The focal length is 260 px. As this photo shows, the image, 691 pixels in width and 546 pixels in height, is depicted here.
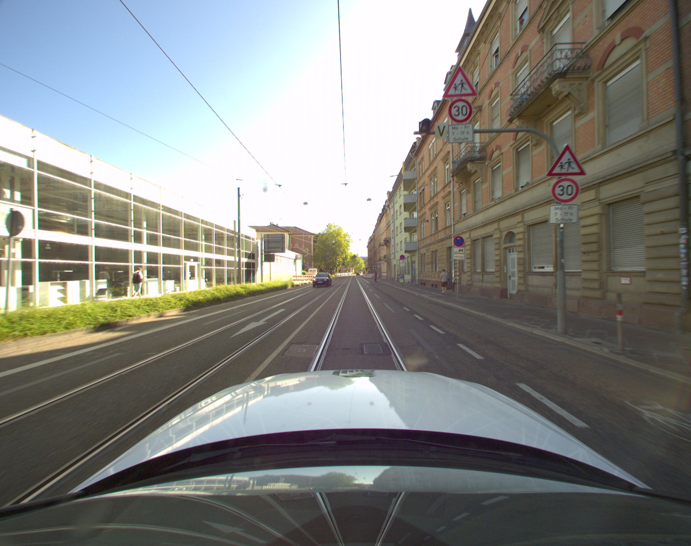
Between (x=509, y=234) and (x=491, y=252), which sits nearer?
(x=509, y=234)

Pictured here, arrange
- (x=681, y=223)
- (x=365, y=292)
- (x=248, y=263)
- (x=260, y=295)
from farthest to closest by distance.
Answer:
(x=248, y=263) > (x=365, y=292) > (x=260, y=295) > (x=681, y=223)

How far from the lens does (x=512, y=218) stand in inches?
479

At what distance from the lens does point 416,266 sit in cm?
3079

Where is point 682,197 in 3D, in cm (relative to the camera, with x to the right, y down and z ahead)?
(757, -167, 589)

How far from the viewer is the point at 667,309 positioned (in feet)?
20.2

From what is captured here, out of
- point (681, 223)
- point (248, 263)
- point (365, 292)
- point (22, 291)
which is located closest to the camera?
point (681, 223)

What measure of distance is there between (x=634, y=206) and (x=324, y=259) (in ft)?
230

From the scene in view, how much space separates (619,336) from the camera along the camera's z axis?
18.6 feet

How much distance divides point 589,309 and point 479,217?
842cm

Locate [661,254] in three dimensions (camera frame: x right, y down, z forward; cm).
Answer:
(749, -41, 623)

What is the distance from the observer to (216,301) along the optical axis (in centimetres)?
1368

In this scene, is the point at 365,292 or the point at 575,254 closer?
the point at 575,254

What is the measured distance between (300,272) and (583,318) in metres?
56.8

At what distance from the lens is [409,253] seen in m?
34.4

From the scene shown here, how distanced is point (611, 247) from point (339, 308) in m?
9.30

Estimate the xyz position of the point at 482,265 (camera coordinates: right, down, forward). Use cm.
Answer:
(775, -33, 1515)

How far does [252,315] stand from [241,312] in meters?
1.03

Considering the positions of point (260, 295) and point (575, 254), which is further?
point (260, 295)

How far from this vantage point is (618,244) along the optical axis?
24.8 ft

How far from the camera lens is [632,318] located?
6.89 metres

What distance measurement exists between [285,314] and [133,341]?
4363 mm

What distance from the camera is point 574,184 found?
19.8ft
